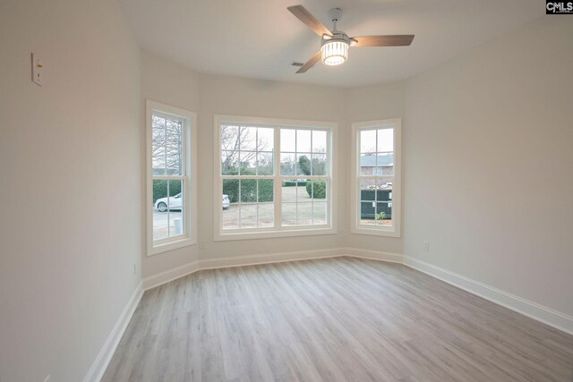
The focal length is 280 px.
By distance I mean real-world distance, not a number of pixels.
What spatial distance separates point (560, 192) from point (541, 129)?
2.04ft

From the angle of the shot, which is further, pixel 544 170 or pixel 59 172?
pixel 544 170

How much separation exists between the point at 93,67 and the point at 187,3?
43.0 inches

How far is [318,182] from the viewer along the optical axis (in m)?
4.80

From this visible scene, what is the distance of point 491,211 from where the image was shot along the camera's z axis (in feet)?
10.3

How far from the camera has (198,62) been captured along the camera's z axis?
145 inches

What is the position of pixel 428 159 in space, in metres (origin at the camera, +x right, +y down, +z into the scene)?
(2.02, -0.45, 3.99)

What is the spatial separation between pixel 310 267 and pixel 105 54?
3506mm

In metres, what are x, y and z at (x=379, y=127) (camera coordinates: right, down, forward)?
(1.53, -1.05, 4.62)

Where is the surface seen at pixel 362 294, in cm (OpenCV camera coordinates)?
(87, 120, 324)

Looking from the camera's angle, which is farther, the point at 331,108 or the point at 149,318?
the point at 331,108

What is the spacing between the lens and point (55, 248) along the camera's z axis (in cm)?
141

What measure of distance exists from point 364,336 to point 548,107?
270 cm

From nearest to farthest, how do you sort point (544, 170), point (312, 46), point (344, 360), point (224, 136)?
point (344, 360)
point (544, 170)
point (312, 46)
point (224, 136)

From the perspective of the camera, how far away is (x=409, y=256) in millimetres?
4312

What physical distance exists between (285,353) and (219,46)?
10.6 ft

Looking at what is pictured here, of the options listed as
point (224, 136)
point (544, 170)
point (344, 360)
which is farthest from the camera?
point (224, 136)

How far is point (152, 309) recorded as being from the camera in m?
2.85

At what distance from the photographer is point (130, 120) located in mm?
2814

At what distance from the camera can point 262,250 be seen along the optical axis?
4441mm

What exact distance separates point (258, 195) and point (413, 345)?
2.92 metres

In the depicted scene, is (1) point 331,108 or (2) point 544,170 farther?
(1) point 331,108

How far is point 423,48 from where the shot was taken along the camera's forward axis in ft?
10.9
